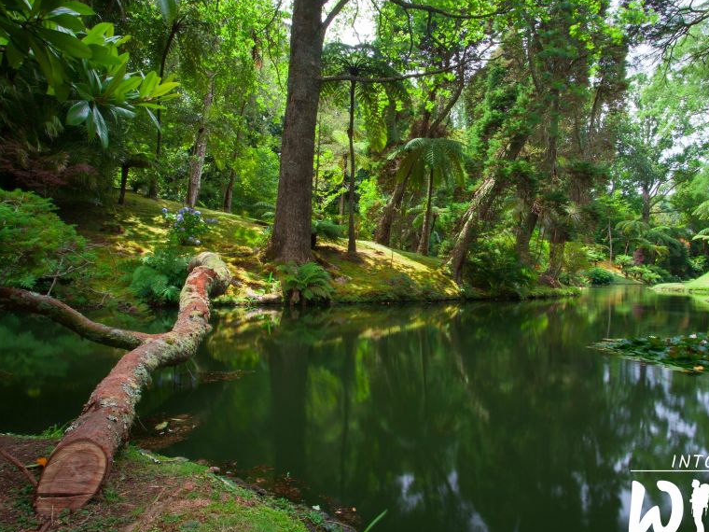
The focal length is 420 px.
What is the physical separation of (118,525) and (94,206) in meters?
10.5

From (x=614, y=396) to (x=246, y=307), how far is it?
636 centimetres

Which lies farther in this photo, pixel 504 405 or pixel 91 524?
pixel 504 405

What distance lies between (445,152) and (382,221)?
393 centimetres

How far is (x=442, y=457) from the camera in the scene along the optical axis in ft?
7.88

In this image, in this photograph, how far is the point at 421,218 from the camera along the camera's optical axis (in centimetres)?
1700

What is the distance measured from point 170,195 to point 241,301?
13755mm

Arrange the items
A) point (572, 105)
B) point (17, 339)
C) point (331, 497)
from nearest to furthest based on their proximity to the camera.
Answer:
point (331, 497) < point (17, 339) < point (572, 105)

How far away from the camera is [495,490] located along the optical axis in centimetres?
206

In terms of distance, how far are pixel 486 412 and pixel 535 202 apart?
1196 centimetres

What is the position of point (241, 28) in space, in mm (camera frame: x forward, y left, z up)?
(10902, 2841, 5976)

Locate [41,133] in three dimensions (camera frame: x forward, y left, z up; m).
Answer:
(8.43, 5.99, 2.53)

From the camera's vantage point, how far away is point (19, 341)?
473 centimetres

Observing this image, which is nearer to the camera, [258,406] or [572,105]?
[258,406]

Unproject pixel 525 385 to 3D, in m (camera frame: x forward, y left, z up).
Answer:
(3.87, -1.60, -1.12)

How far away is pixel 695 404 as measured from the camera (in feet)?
10.9

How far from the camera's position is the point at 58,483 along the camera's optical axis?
140 centimetres

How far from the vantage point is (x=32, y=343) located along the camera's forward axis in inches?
185

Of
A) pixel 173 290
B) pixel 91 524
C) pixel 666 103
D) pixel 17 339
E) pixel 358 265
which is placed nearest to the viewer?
pixel 91 524

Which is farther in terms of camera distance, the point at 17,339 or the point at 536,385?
the point at 17,339

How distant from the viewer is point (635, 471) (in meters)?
2.25

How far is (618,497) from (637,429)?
41.6 inches

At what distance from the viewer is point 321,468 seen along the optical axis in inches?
89.6
